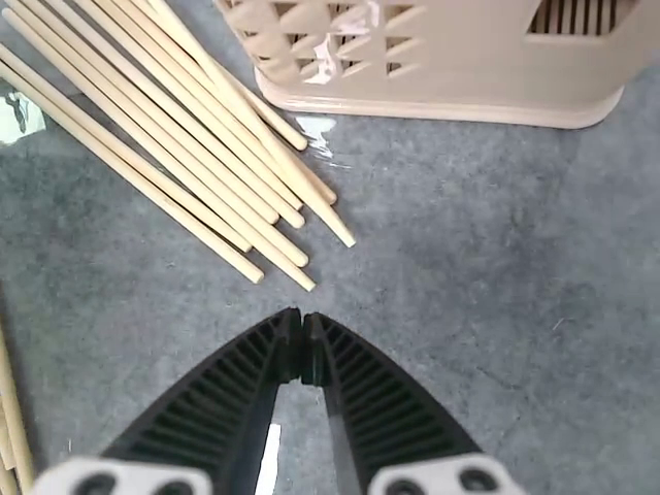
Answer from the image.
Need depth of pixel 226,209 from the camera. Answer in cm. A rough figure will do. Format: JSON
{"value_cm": 20}
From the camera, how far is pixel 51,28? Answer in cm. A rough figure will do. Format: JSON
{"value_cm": 22}
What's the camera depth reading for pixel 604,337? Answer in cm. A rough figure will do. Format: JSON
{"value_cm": 18}
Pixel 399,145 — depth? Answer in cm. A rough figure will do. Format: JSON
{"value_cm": 20}
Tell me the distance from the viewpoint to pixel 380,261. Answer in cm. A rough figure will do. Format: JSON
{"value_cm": 19}
